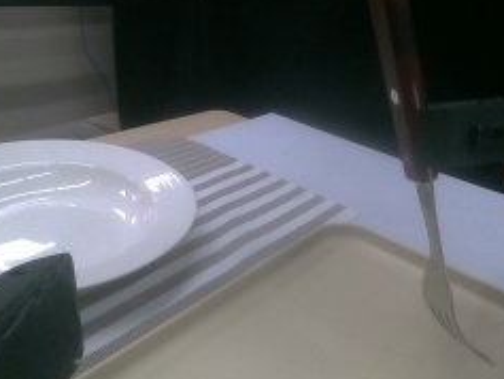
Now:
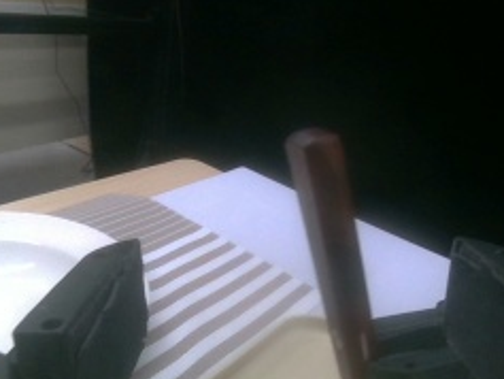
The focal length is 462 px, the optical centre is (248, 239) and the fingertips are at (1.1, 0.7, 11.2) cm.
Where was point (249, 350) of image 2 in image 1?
[291, 248]
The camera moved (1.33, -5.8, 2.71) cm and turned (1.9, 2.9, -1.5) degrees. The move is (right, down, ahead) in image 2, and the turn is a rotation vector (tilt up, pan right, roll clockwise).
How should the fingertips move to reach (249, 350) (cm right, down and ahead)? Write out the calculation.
In image 1: (291, 248)
Lens distortion: small
With the camera's turn undone = (291, 248) rotated by (-1.9, -2.9, 1.5) degrees = (267, 264)
Parallax in y = 264 − 350 = -86 px
Pixels from centre = 264 − 239 = 25 px
Depth = (focal length × move down − pixels from centre × move ahead) ÷ parallax = (462 × (-5.8) − 25 × 2.71) ÷ (-86) = (-2679.6 − 67.75) ÷ (-86) = -2747.35 ÷ (-86) = 31.9 cm
Right of the camera = (x − centre x) × depth ÷ focal length = (249 − 248) × 31.9 ÷ 462 = 0.1 cm
Down from the camera = (y − centre y) × depth ÷ focal length = (350 − 239) × 31.9 ÷ 462 = 7.7 cm
Offset = (right, down, depth) − fingertips = (0.1, 7.7, 31.9) − (1.1, 0.7, 11.2) = (-1.0, 7.0, 20.7) cm
Would closing now pinch that exact spot? no
